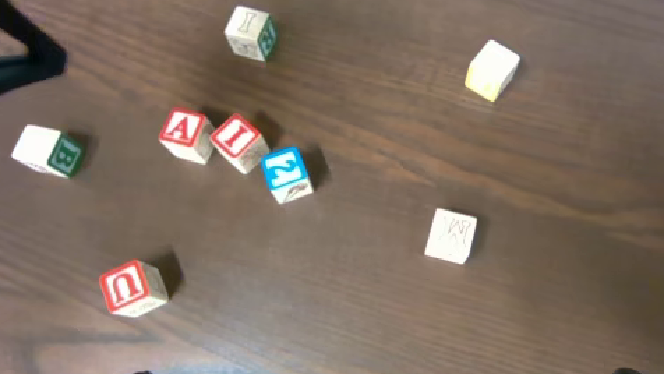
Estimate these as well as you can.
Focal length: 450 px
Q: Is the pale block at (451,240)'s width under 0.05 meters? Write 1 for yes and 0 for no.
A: 1
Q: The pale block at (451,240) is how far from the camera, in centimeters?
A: 32.4 centimeters.
